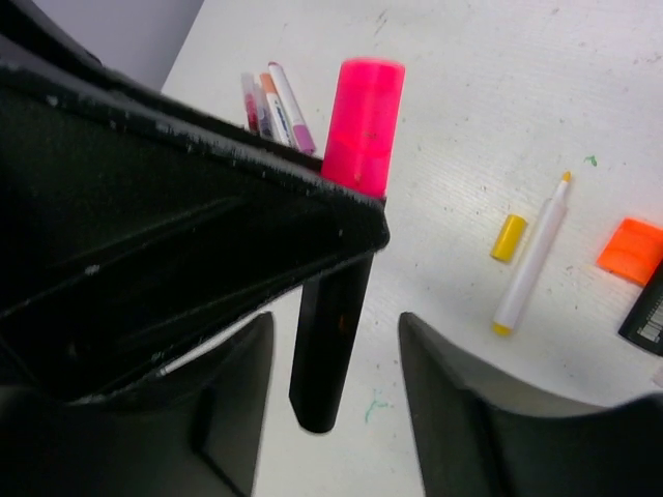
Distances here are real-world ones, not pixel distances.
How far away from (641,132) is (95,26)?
58.5 cm

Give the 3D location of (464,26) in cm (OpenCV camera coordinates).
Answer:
(9.8, -17.9, 31.6)

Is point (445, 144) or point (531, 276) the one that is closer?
point (531, 276)

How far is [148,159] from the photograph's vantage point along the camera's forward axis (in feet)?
0.254

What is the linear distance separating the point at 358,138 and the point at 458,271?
0.695 ft

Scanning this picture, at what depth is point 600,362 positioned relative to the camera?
0.234m

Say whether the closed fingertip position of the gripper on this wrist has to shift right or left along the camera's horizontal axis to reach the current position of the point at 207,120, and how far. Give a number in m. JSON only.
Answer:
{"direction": "left", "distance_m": 0.033}

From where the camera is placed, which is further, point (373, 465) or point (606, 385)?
point (373, 465)

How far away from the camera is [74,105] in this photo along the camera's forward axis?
0.067m

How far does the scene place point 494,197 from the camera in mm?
283

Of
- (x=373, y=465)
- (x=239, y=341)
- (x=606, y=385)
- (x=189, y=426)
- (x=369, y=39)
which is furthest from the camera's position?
(x=369, y=39)

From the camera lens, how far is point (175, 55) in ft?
1.881

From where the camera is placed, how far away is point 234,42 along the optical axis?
1.565 feet

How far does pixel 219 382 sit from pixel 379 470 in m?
0.252

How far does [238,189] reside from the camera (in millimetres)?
85

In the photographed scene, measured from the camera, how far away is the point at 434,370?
101mm

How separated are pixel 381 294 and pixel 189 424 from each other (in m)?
0.255

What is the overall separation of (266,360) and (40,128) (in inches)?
3.86

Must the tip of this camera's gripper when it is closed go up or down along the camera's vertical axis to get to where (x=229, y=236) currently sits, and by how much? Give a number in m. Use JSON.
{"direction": "up", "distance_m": 0.022}

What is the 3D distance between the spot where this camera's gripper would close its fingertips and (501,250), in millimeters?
162

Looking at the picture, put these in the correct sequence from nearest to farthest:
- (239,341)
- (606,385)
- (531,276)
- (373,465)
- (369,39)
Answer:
(239,341) < (606,385) < (531,276) < (373,465) < (369,39)

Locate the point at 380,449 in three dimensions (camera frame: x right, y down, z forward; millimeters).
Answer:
(30, 144, 299)

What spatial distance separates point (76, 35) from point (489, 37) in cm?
48.2

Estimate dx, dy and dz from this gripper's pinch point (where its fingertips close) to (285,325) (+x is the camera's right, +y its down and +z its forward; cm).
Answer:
(-4.7, 4.6, 21.8)

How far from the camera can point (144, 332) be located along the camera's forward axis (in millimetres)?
88

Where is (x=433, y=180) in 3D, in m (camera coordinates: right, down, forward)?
(0.071, -0.056, 0.310)

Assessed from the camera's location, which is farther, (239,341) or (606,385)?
(606,385)
